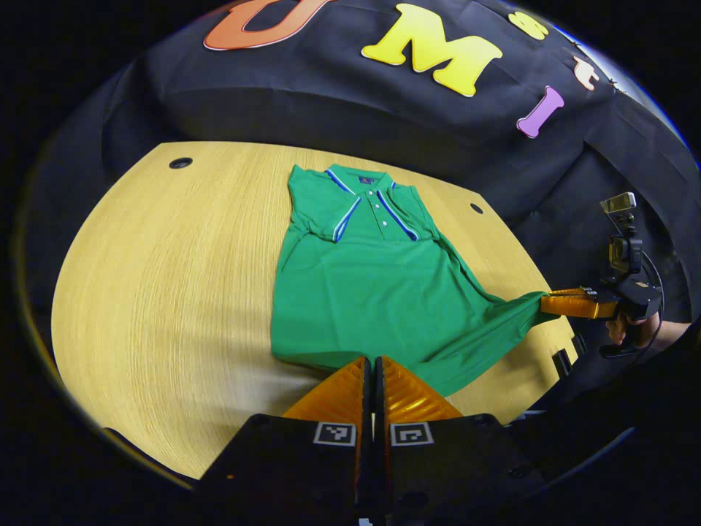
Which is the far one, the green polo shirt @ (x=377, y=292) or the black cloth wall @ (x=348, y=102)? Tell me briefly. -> the black cloth wall
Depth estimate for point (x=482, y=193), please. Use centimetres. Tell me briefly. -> 77.1cm.
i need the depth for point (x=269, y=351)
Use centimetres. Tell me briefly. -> Estimated at 19.9cm.
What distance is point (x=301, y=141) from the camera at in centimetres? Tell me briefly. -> Roughly 52.1cm.
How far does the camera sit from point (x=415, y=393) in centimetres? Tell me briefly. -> Point (x=415, y=393) sits about 9.1cm away.
